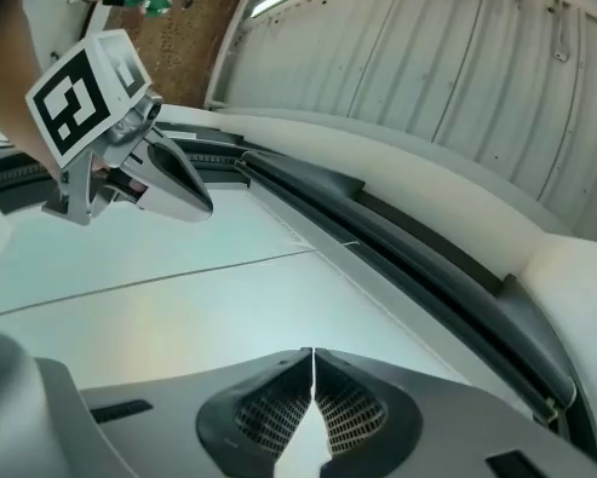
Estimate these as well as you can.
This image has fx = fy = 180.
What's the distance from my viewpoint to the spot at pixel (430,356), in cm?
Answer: 18.4 cm, roughly.
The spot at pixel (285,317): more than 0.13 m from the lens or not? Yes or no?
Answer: Yes.
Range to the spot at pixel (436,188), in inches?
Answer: About 28.6 in.
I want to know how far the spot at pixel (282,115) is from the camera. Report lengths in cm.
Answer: 161.5 cm from the camera.
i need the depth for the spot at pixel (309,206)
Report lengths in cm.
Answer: Maybe 30.1 cm.
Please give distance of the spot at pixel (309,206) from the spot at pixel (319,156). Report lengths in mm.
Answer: Somewhere around 1082 mm.
